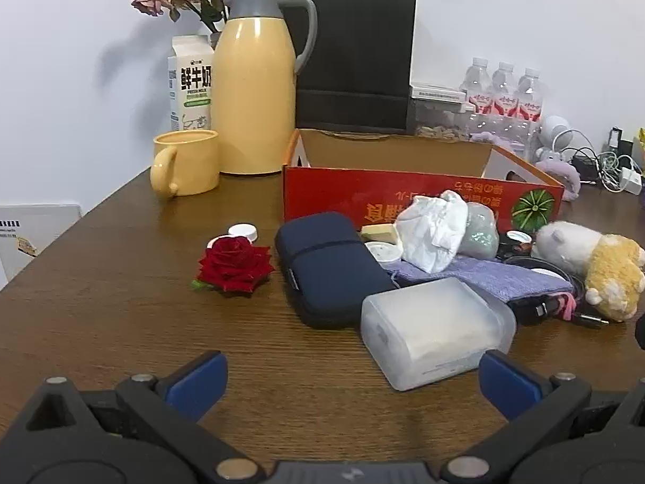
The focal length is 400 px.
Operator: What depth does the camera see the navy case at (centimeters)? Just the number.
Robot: 29.5
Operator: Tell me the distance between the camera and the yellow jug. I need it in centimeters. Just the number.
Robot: 52.5
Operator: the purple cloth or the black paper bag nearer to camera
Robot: purple cloth
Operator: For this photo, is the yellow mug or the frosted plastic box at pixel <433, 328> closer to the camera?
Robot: frosted plastic box
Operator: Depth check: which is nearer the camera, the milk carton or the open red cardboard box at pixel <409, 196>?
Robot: open red cardboard box
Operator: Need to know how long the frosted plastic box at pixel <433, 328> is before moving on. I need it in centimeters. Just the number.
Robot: 9.5
